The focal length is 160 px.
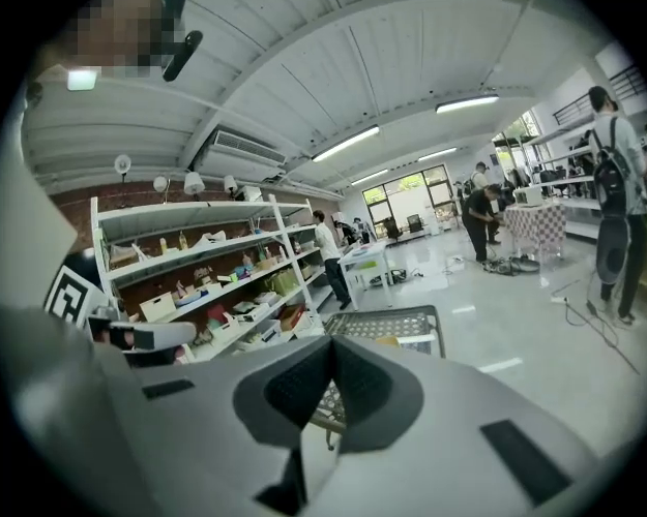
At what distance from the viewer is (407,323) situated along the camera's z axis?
0.655 m

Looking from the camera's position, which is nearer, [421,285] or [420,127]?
[421,285]

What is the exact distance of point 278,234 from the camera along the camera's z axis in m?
2.094

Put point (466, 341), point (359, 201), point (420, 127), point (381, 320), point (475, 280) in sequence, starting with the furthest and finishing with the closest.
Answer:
point (359, 201)
point (420, 127)
point (475, 280)
point (466, 341)
point (381, 320)

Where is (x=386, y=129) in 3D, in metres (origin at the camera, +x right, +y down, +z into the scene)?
(1.262, -2.650, 2.522)

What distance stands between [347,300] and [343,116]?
3.013 metres

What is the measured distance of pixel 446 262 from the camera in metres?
2.525

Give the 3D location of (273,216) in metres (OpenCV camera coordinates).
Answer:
(-0.958, -0.804, 2.898)

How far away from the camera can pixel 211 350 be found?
107.5cm

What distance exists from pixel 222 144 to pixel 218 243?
1.239 metres

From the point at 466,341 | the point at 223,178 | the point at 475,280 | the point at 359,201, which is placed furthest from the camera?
the point at 359,201

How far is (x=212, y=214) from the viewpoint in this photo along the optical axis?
1582 millimetres

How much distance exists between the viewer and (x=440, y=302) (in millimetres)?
1586

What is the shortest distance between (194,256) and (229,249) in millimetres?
538

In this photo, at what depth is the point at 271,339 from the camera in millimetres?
1491

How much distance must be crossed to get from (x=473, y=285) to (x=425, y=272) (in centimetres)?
98.4

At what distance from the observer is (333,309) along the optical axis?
2495 millimetres

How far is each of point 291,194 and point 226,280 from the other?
298.6cm

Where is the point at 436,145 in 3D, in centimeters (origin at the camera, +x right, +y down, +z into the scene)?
(288.0, -295.2, 294.5)

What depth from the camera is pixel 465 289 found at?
5.141ft

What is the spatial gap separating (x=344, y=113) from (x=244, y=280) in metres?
2.729

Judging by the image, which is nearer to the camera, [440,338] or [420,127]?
[440,338]

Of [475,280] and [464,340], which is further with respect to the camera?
[475,280]
